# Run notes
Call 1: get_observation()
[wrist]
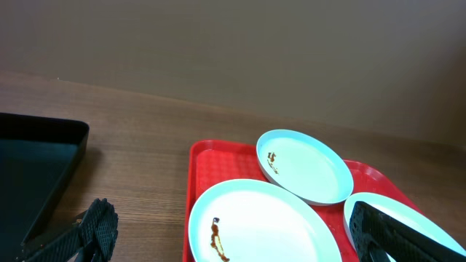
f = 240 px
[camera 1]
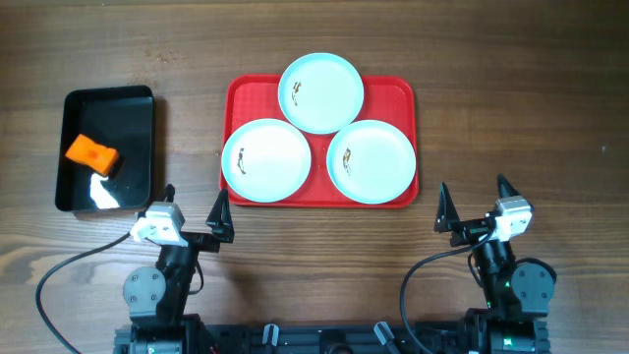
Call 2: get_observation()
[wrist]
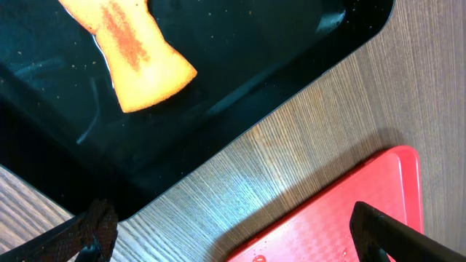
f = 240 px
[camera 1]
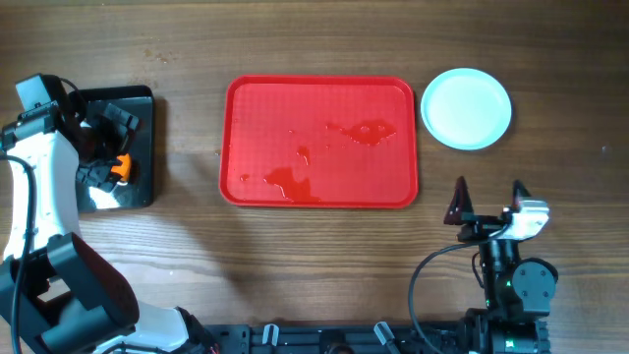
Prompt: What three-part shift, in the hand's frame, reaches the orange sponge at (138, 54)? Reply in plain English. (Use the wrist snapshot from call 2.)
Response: The gripper-frame move from the fingertips to the orange sponge at (138, 54) is 56 mm left, 52 mm up and 75 mm forward.

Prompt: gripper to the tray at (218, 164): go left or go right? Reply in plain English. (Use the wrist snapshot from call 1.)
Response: Relative to the end effector, the tray at (218, 164) falls on the left.

